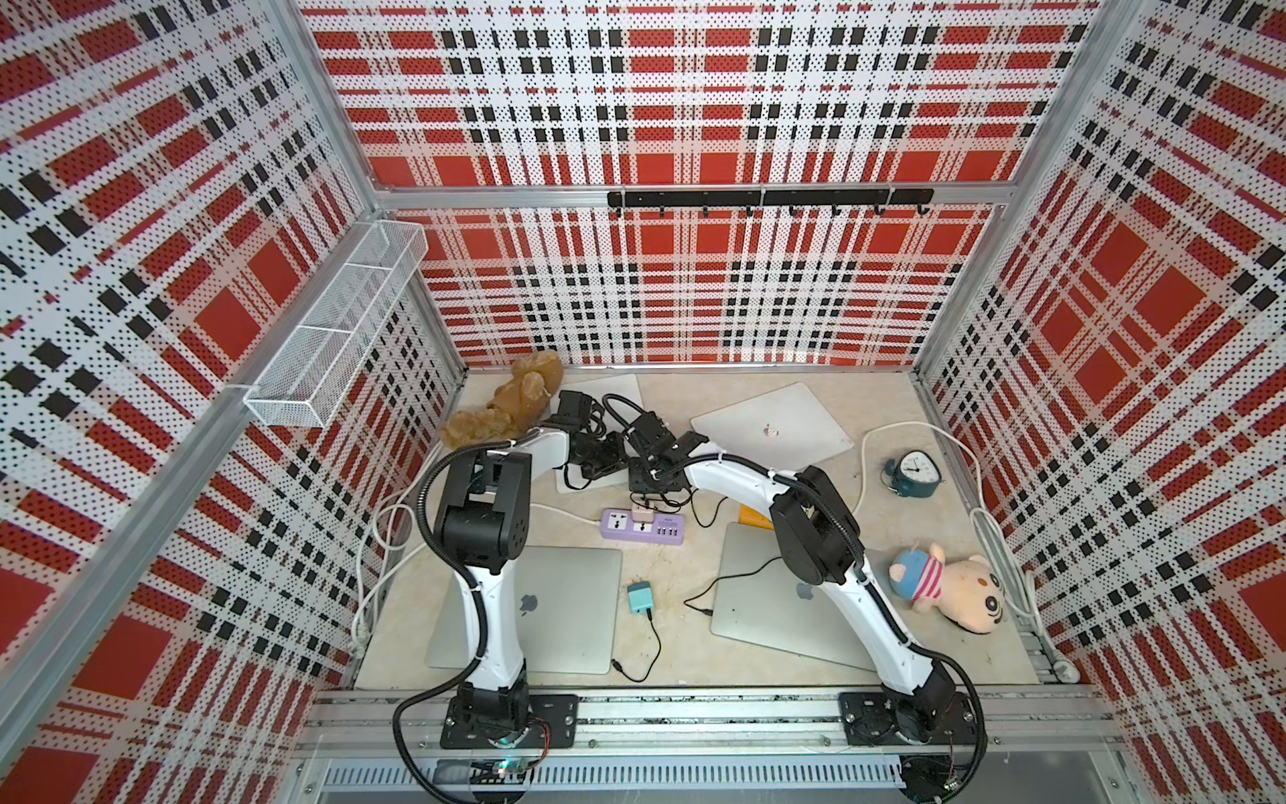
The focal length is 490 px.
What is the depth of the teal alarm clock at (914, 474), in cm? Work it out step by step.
Edges: (893, 486), (935, 462)
Real size ≈ 10.1 cm
Size in pixels = √((935 - 893)² + (486 - 462)²) = 48 px
Depth = focal length · real size / size in pixels = 490 · 10.1 / 48 = 103.1 cm
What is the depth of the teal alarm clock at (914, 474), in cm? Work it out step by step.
Edges: (902, 453), (927, 496)
Real size ≈ 9.5 cm
Size in pixels = √((927 - 902)² + (496 - 453)²) = 50 px
Depth = focal length · real size / size in pixels = 490 · 9.5 / 50 = 93.1 cm
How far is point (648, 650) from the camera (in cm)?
82.5
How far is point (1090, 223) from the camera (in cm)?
77.8
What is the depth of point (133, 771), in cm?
51.7
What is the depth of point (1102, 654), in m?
0.771
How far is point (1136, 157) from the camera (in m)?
0.703
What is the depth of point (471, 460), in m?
0.586
